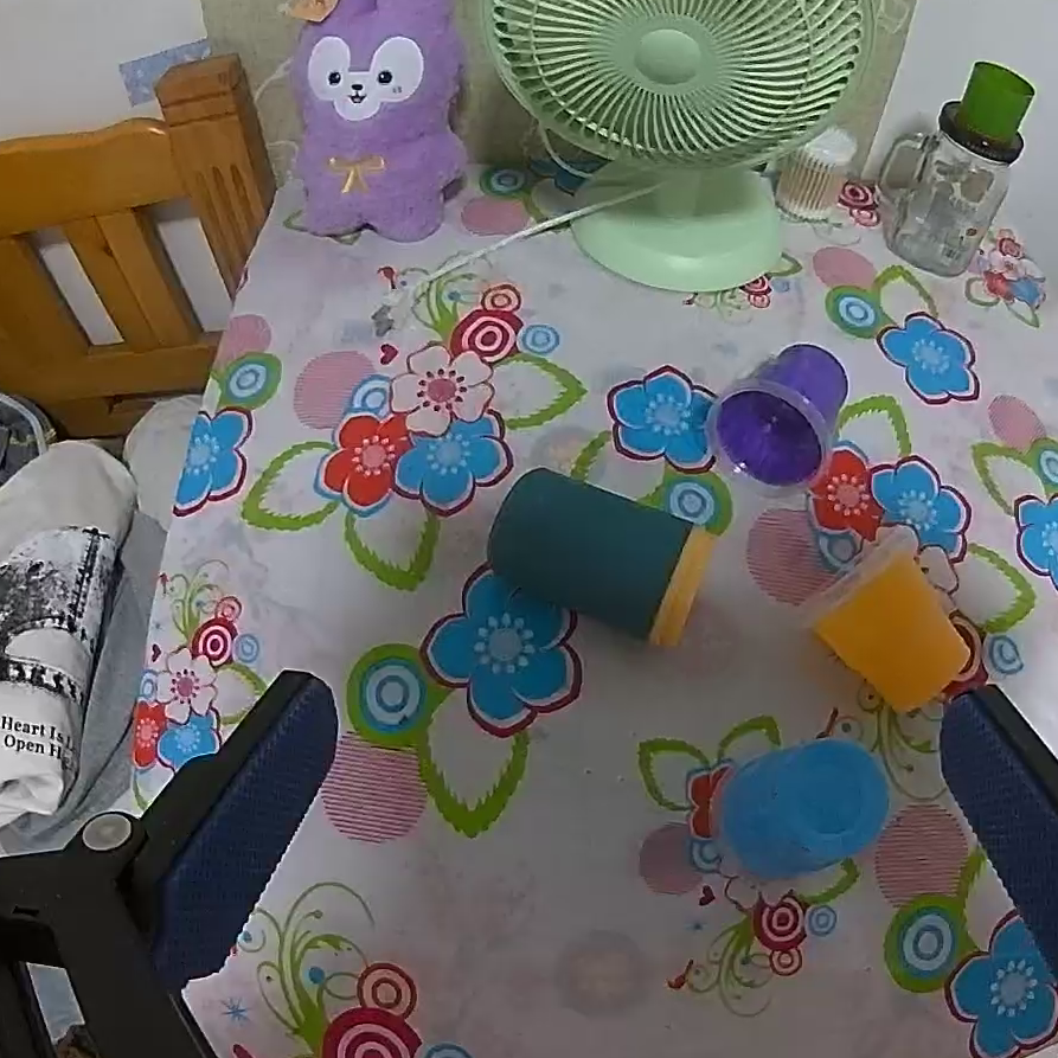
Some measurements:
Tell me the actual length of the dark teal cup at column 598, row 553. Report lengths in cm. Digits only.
10.8

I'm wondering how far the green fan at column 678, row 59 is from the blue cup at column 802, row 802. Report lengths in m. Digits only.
0.359

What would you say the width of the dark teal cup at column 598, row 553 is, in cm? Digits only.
6.3

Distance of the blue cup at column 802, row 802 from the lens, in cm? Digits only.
27.3

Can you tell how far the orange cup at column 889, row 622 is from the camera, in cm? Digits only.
34.6

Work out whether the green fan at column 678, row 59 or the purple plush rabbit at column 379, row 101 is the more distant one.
purple plush rabbit

